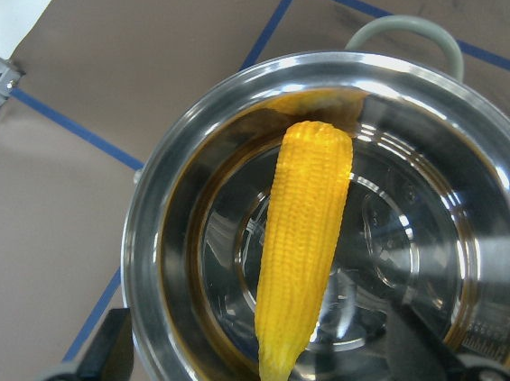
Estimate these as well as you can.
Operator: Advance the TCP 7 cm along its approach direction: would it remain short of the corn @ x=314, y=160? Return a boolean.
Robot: True
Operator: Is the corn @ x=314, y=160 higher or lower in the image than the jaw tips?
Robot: Higher
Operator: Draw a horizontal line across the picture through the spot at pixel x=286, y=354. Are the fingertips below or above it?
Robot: Above
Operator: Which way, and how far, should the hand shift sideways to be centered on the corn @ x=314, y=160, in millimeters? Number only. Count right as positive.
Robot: 47
